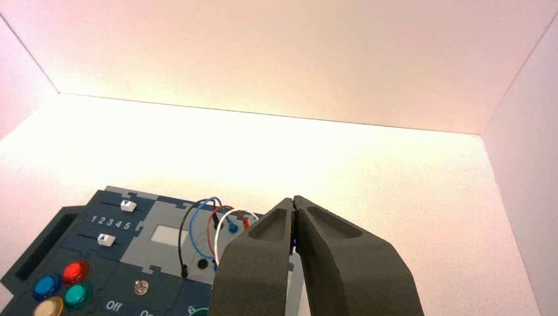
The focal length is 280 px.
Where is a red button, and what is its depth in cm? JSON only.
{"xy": [76, 270], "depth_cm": 36.4}
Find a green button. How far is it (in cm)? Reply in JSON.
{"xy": [76, 294], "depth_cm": 34.5}
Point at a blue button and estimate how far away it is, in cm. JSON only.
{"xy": [47, 286], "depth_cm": 35.5}
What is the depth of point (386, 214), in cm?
46.6
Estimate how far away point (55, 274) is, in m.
0.370
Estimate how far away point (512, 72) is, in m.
0.491
